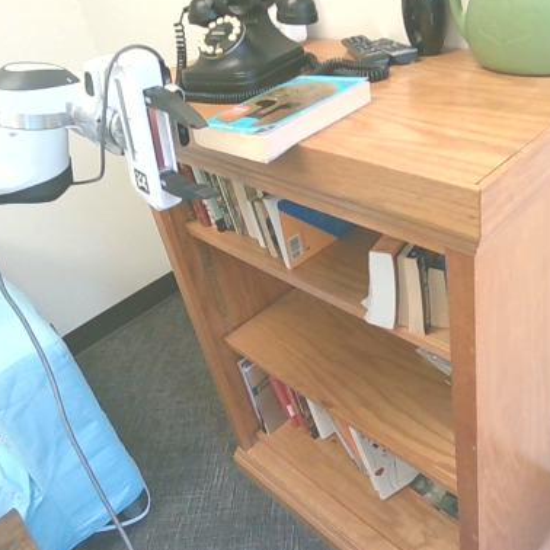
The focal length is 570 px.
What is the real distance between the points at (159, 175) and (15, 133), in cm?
18.3
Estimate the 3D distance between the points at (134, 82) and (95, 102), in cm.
8.9
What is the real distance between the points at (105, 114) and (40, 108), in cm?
7.8
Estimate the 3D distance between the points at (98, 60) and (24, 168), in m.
0.171
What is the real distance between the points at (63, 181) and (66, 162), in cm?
2.6
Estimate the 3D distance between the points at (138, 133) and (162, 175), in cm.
5.8
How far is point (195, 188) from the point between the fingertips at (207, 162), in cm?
4.7
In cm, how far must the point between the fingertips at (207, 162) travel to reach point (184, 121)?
5.2
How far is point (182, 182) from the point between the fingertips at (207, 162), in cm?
6.3
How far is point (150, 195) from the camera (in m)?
0.758
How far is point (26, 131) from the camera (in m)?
0.714
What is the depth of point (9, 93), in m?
0.693
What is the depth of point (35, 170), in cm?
73.8
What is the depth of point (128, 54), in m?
0.667
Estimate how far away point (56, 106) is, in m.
0.727
